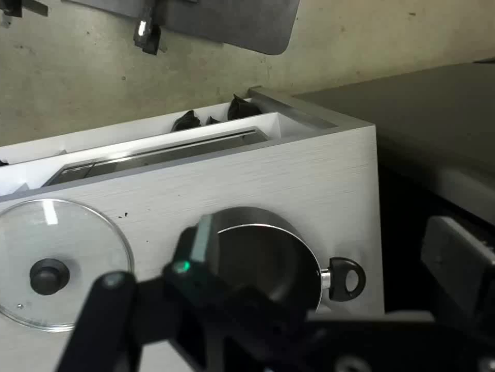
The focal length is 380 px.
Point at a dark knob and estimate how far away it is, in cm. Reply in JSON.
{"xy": [50, 273], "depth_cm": 58.5}
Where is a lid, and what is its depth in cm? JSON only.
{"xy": [50, 244], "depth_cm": 62.9}
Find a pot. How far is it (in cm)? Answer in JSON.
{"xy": [267, 260], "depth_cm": 68.4}
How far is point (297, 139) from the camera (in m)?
0.649
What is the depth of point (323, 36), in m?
1.497
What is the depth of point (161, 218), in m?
0.646
